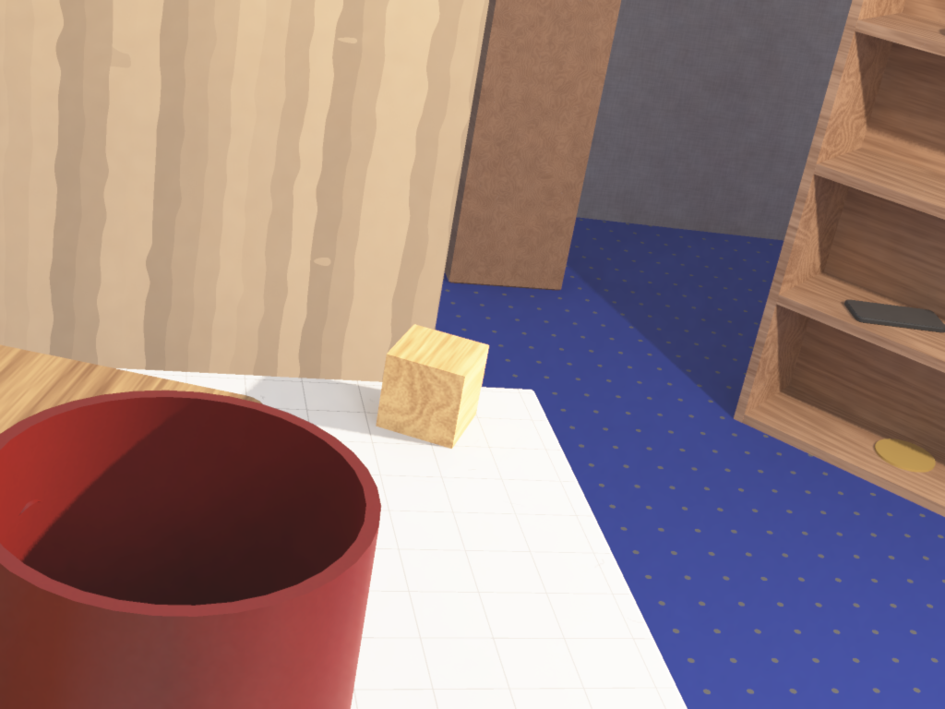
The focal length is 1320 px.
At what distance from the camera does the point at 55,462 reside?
276 mm

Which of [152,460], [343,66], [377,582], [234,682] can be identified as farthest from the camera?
[343,66]

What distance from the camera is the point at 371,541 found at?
24.9cm

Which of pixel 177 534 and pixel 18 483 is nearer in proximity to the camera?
pixel 18 483

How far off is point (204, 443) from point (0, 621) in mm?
71

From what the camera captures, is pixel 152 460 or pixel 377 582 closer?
pixel 152 460

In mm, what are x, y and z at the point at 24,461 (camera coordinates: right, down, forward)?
(-91, 22, 267)

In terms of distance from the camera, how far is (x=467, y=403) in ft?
1.702

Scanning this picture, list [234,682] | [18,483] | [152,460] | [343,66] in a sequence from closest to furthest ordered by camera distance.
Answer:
1. [234,682]
2. [18,483]
3. [152,460]
4. [343,66]

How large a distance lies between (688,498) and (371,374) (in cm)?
107.9

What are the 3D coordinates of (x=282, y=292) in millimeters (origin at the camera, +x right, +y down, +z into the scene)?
(-114, -37, 790)

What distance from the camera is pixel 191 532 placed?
11.86 inches

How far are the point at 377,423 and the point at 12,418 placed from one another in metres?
0.136

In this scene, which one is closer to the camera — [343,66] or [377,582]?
[377,582]

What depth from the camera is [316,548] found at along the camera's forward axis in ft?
0.947

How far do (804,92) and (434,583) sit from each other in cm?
248.9

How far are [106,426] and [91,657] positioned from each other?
7.0cm

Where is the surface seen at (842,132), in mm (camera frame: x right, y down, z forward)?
(536, -322, 1910)

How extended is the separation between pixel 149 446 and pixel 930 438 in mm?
1935

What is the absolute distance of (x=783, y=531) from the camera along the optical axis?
1.789 metres

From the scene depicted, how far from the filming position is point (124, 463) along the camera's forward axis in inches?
11.35

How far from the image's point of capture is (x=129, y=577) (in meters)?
0.303

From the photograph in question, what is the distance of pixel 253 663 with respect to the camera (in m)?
0.231
